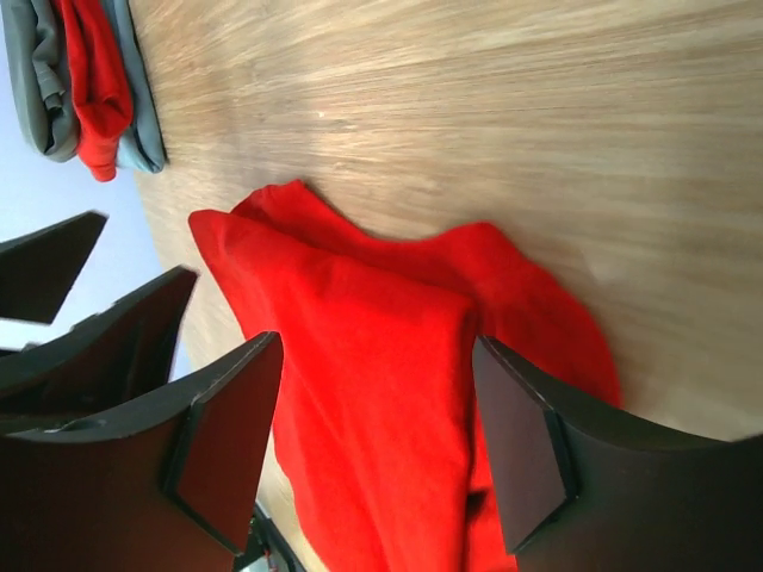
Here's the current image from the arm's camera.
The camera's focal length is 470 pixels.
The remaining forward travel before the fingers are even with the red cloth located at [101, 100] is 30.0 cm.
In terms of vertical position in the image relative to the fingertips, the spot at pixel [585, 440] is further down.
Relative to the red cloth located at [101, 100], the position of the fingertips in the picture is lower.
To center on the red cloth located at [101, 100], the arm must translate left.
